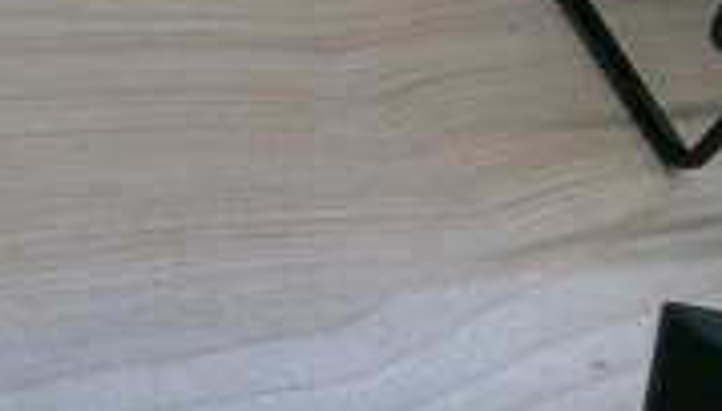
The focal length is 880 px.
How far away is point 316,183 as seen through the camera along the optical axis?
17.5 centimetres

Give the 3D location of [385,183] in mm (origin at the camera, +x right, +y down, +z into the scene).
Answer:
(4, -4, 179)

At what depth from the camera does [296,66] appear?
19.2cm

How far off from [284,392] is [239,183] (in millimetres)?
44

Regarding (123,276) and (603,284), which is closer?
(123,276)

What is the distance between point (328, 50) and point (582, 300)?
0.07m

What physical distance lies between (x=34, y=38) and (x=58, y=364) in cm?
7.5

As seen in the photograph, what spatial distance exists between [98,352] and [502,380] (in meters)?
0.07

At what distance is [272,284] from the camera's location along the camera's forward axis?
0.517 feet

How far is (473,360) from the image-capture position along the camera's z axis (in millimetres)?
160

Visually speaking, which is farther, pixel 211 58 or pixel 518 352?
pixel 211 58

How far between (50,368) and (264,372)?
3.6 cm

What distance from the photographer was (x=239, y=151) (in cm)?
17.4

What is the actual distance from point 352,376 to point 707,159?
9.4 centimetres

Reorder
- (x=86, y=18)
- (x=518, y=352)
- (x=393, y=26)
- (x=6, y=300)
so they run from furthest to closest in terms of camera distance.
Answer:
(x=393, y=26)
(x=86, y=18)
(x=518, y=352)
(x=6, y=300)

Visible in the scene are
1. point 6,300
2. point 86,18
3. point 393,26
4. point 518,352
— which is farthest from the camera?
point 393,26

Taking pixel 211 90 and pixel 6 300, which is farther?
pixel 211 90

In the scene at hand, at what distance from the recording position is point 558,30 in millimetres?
223

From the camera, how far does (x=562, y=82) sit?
21.2cm

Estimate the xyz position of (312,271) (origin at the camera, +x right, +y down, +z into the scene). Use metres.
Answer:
(-0.009, 0.012, 0.162)

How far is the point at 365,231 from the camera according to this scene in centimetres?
17.1

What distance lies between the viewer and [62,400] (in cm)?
13.3

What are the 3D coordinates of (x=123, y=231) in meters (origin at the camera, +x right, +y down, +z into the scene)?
(-0.043, 0.005, 0.155)
